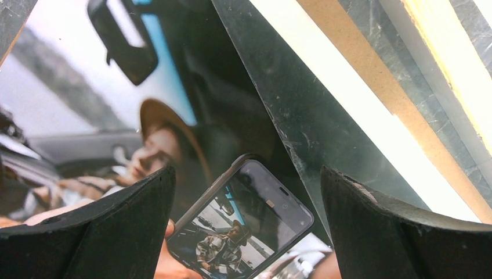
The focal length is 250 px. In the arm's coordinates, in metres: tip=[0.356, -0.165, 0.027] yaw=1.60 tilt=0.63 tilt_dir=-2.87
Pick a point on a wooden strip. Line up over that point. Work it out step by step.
Wooden strip: pixel (375, 78)
Spot straight below the gripper: (250, 164)
Offset right in the picture ~ 0.069 m
Offset up in the picture ~ 0.054 m
Picture right, in the arm's axes = (cos(yaw), sin(yaw)) = (cos(1.60), sin(1.60)) = (-0.029, 1.000)
Picture up, in the arm's axes = (-sin(yaw), cos(yaw)) = (-1.000, -0.029)
Move = offset right * picture right + offset up * picture up = 0.069 * (-0.029, 1.000) + 0.054 * (-1.000, -0.029) = (-0.056, 0.067) m
Goal = tip + move = (0.356, -0.165) + (-0.056, 0.067) = (0.300, -0.098) m
Length of the move = sqrt((-0.056)**2 + 0.067**2) = 0.087 m
Lined up before the move (within 0.02 m)? 0.087 >= 0.02, so no
